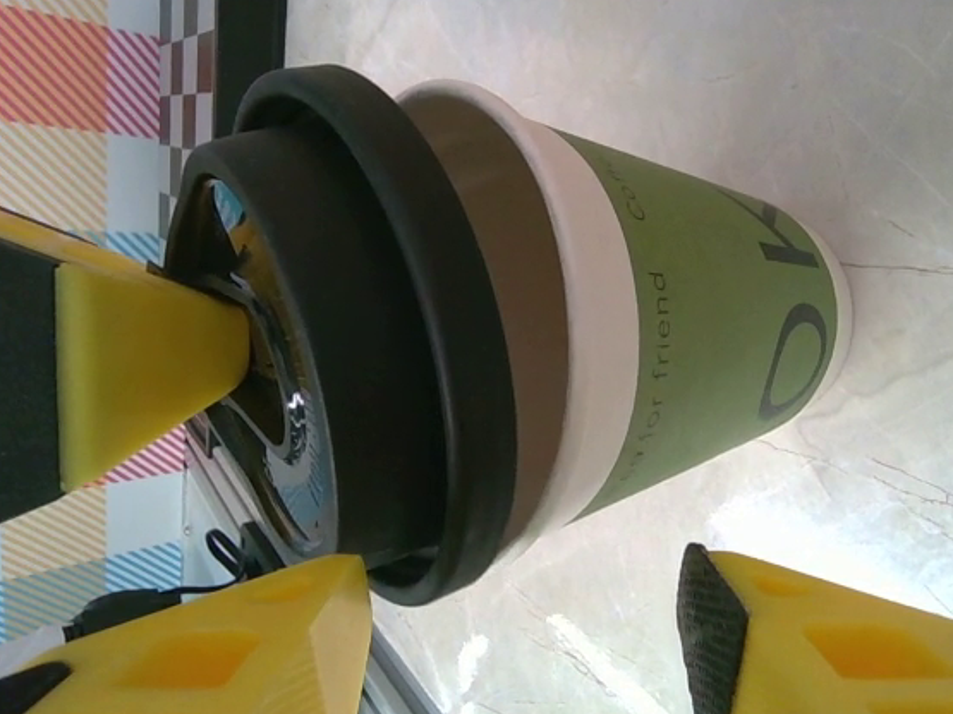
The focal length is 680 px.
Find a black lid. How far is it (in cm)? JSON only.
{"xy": [380, 335], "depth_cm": 8.4}
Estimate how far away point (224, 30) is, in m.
0.429
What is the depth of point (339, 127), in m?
0.090
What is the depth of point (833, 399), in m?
0.174
